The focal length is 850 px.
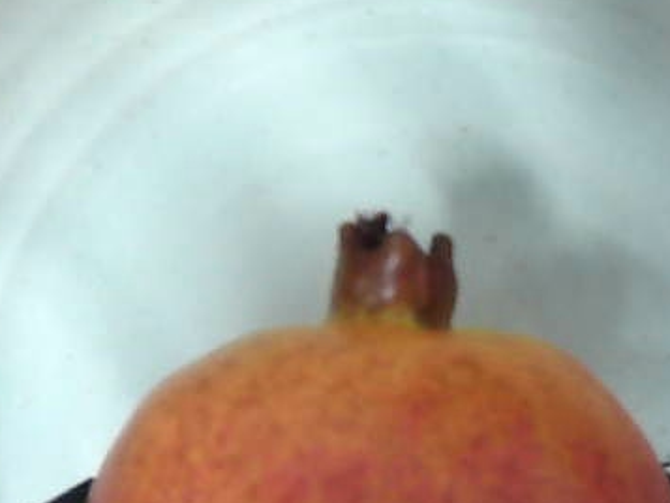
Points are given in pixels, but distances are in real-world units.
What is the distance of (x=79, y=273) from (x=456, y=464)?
9.6cm

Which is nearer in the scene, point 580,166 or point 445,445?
point 445,445

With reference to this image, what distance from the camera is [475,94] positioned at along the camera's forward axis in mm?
143

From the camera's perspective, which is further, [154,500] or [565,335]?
[565,335]

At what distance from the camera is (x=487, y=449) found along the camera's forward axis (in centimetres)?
8.4

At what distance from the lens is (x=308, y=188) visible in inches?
5.86

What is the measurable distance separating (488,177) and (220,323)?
54 mm

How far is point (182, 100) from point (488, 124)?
0.054 metres

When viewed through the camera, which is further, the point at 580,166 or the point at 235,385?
the point at 580,166

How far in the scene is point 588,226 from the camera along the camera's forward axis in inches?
5.49

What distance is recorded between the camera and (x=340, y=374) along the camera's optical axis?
0.091m

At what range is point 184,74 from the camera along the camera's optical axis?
153 millimetres

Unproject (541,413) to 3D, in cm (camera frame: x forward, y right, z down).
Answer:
(8.9, 2.2, 1.7)

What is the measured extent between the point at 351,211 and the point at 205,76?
0.116 ft

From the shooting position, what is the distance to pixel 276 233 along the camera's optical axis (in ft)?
0.492

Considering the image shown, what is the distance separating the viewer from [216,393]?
0.094 meters

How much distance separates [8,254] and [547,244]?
0.318ft

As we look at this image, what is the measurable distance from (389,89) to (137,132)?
0.046 meters

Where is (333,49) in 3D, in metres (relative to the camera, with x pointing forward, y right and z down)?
(0.148, 0.000, -0.035)

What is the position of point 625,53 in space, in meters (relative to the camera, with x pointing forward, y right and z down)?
(0.139, 0.047, -0.032)

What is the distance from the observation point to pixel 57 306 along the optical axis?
158mm
